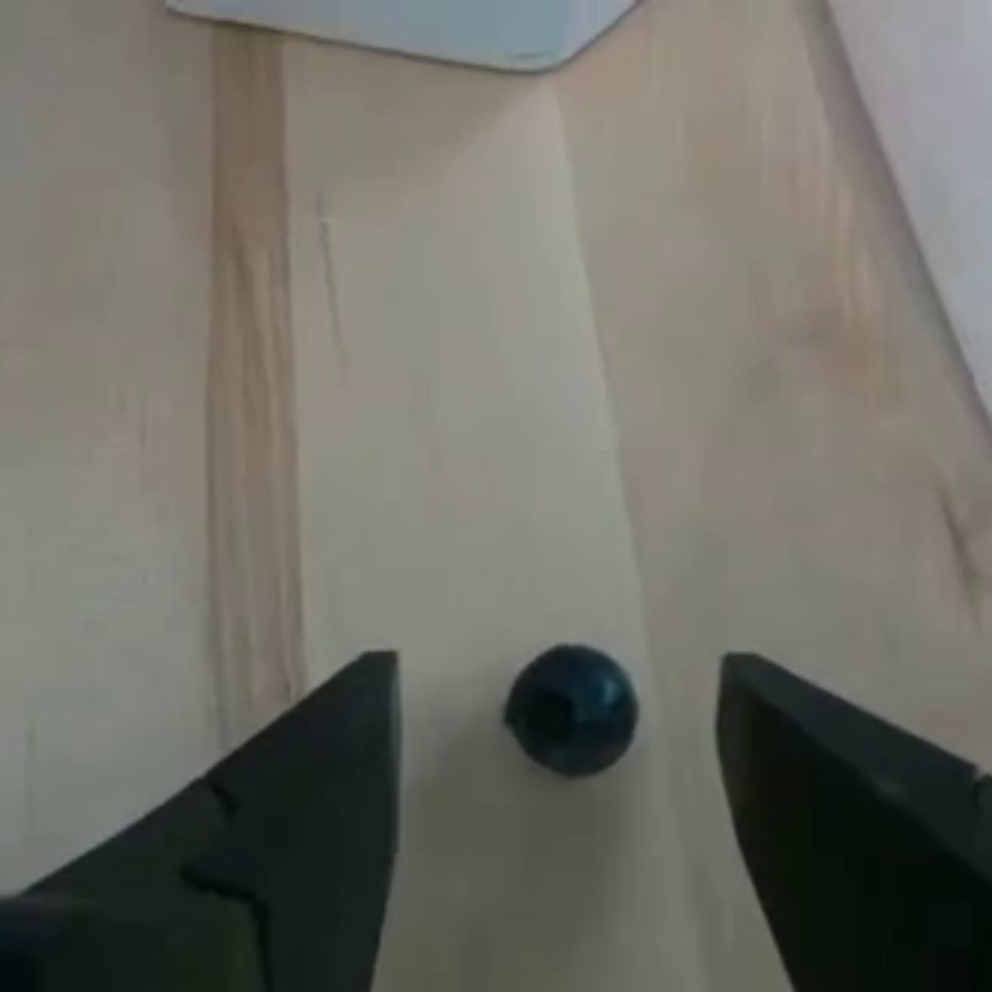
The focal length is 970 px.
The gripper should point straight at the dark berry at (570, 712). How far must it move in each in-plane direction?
0.1 centimeters to the left, 0.4 centimeters down.
